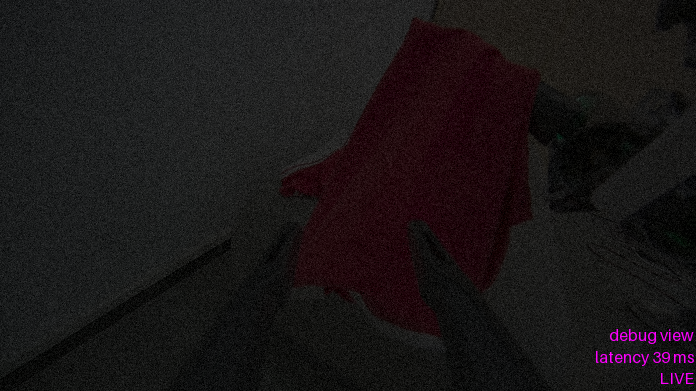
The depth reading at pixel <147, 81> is 438 mm.
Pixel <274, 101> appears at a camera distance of 710 mm.
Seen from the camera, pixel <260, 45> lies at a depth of 602 mm.
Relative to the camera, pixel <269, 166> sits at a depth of 794 mm.
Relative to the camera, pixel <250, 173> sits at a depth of 732 mm.
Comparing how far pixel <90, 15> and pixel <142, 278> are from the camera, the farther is pixel <142, 278>.
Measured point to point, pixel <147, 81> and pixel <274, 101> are 315 mm apart.
